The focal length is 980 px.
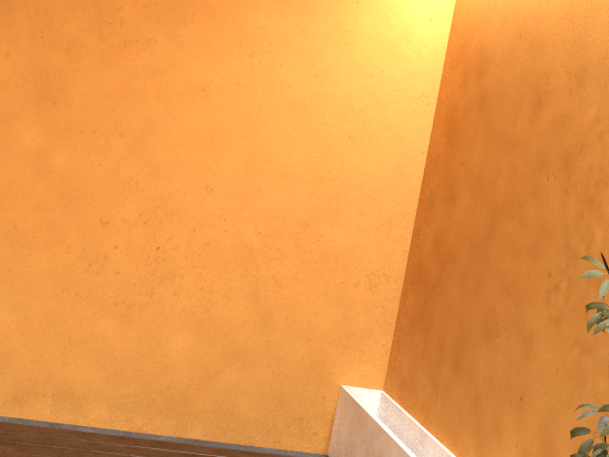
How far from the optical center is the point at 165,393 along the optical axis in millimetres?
5296

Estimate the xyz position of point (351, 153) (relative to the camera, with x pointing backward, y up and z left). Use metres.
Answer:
(-5.37, 0.41, -0.26)

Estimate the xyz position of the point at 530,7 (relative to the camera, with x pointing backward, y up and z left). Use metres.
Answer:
(-4.56, 1.02, -1.04)

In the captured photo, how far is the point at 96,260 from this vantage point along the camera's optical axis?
16.7 feet

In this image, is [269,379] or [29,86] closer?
[29,86]

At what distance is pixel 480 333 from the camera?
4.59m

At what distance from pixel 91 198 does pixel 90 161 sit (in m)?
0.20

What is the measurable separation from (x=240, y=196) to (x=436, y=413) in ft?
4.87

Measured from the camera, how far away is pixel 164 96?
5.06 m

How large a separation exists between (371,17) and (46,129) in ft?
6.06

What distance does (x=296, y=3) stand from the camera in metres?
5.17

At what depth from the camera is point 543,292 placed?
4.12 metres

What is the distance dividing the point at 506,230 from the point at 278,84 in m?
1.48

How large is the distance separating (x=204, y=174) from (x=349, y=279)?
1.00 m

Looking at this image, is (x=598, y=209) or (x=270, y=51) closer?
(x=598, y=209)

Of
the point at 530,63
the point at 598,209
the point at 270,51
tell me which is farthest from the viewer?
the point at 270,51

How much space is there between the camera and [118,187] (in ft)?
16.6

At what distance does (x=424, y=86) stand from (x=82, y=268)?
211 centimetres

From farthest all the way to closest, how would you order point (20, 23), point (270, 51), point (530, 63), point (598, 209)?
1. point (270, 51)
2. point (20, 23)
3. point (530, 63)
4. point (598, 209)

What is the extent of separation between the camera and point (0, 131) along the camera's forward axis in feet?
16.0

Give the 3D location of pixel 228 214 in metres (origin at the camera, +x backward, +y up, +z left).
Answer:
(-5.24, 0.08, 0.41)

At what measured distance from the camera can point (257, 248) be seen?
17.4 feet

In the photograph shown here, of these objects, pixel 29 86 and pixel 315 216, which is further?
pixel 315 216
